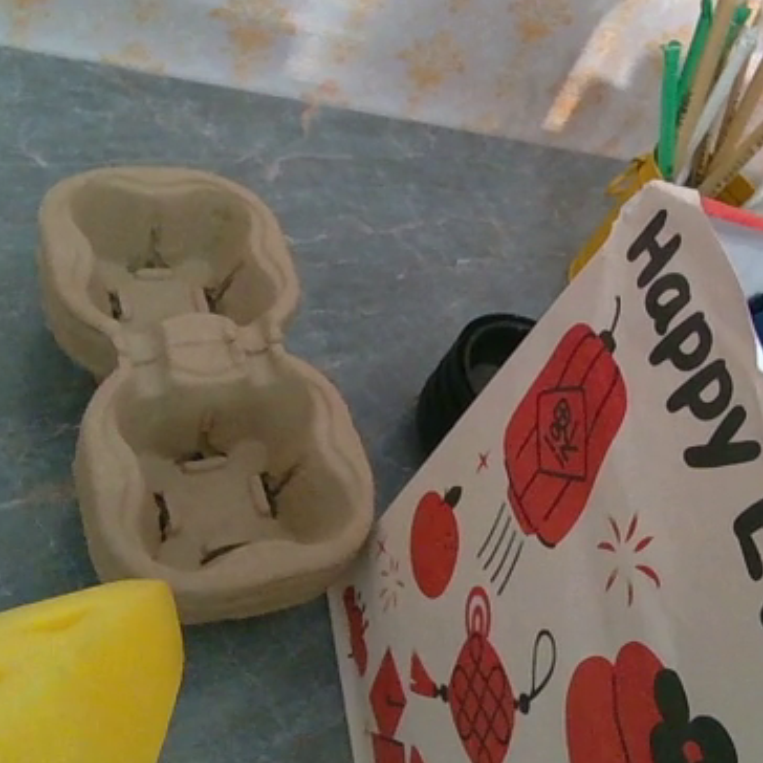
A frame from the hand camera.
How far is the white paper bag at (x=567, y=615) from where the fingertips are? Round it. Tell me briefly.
Roughly 0.12 metres.
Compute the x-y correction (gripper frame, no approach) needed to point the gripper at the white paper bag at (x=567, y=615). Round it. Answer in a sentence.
It's 0.02 metres to the right and 0.09 metres down.
